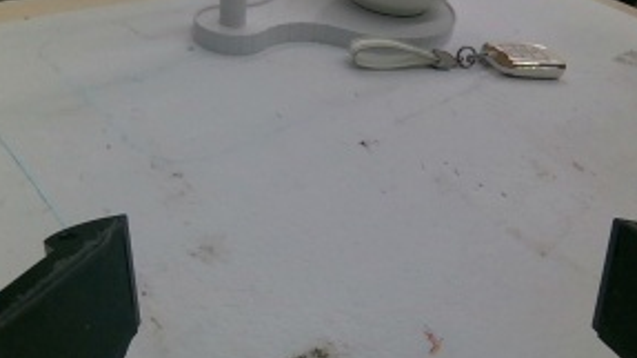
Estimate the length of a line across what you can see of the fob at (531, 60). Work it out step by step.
True size ≈ 7.0 cm
Edges: (481, 56), (565, 64)
Apparent size = √((565 − 481)² + (64 − 56)²) = 84 px
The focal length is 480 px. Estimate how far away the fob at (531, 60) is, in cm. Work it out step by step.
Distance = focal length × true size ÷ apparent size = 480 × 7.0 ÷ 84 = 40.0 cm
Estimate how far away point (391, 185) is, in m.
0.278
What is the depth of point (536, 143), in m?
0.334
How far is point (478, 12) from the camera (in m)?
0.505
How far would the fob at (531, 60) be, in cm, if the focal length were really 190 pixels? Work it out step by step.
Distance = focal length × true size ÷ apparent size = 190 × 7.0 ÷ 84 = 15.8 cm
